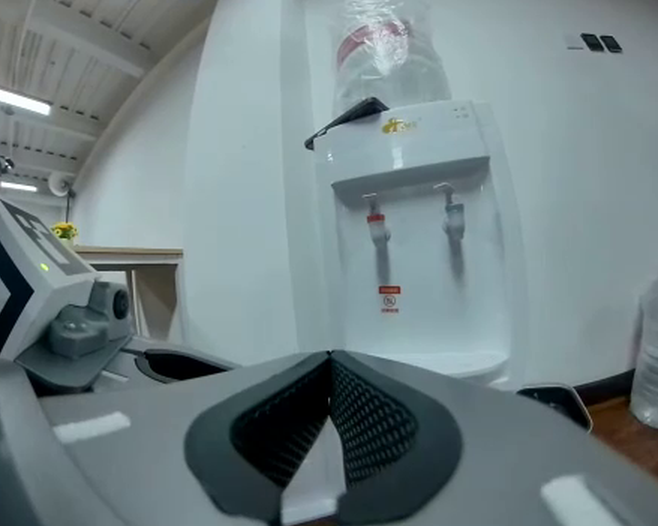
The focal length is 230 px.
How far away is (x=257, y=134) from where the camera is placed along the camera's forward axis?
651 millimetres

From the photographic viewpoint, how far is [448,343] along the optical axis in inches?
12.14

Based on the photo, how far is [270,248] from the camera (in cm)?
62.2

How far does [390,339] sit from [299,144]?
2.101 ft

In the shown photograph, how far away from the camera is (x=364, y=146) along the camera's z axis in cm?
32.0

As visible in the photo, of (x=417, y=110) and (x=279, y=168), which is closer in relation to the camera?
(x=417, y=110)

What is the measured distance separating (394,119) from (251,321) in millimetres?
623

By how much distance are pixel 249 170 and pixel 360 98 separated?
1.408ft

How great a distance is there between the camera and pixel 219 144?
722 millimetres

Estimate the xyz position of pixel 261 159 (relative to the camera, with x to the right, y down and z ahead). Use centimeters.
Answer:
(-21.1, -31.6, 64.0)

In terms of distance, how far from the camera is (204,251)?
742 mm

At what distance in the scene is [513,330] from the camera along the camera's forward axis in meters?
0.252

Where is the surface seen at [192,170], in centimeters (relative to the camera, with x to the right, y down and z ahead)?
(-55.0, -36.1, 78.3)

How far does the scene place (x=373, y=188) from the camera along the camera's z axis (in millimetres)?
336

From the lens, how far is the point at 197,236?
761 millimetres

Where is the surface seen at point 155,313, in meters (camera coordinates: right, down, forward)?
(-1.268, 0.393, 1.425)

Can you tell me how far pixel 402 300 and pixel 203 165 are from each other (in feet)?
2.773

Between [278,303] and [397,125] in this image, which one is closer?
[397,125]

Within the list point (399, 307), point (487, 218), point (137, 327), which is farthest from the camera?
point (137, 327)

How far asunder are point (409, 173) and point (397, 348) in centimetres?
27.0

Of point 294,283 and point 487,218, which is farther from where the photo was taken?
point 294,283

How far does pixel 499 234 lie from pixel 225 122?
917mm

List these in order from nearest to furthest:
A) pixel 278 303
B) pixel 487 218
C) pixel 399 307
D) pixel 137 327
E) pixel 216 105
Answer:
1. pixel 487 218
2. pixel 399 307
3. pixel 278 303
4. pixel 216 105
5. pixel 137 327
